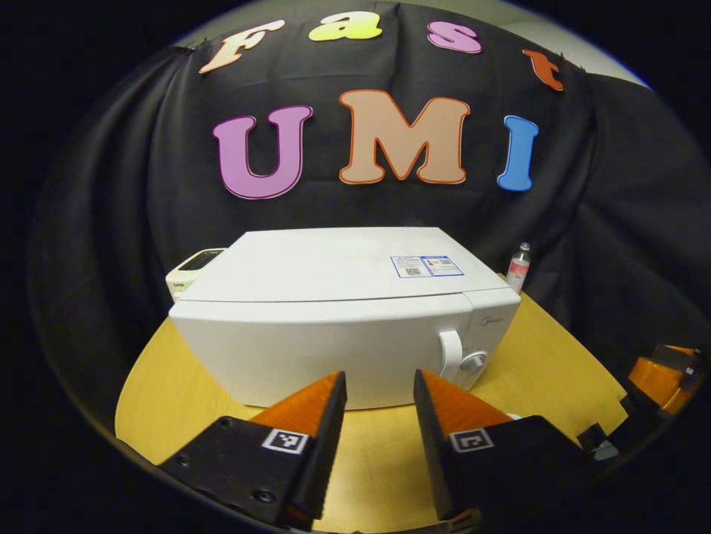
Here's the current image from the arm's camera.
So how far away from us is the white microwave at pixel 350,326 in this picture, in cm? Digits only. 21.3
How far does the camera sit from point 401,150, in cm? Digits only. 52.3
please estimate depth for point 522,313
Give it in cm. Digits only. 50.7
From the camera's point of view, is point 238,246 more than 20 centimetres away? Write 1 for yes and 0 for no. 1
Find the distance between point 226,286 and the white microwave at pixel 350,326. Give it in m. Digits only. 0.155
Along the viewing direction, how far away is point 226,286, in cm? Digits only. 24.6
